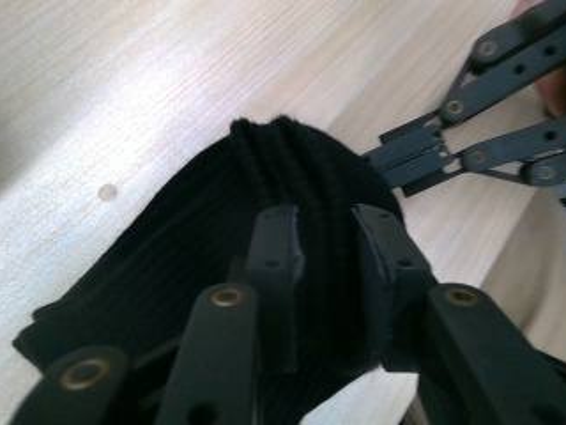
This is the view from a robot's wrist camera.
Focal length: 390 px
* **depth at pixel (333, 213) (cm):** 10.2
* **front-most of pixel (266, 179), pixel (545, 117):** pixel (266, 179)
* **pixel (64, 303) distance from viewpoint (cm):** 11.6
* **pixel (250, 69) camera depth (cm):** 16.2
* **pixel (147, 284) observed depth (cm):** 10.9
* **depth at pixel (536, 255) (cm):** 26.8
